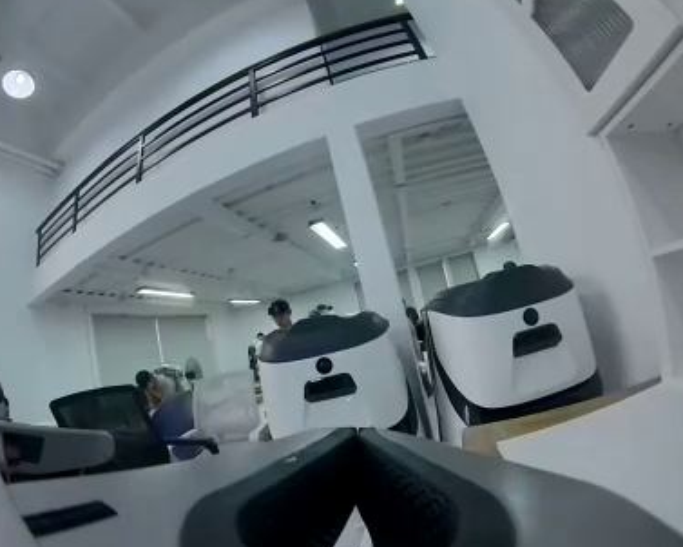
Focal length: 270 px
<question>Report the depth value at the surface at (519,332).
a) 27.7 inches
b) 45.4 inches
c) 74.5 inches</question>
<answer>a</answer>
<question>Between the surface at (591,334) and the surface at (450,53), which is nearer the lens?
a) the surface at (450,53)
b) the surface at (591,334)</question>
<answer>b</answer>
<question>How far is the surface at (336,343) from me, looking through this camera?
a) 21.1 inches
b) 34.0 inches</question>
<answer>b</answer>
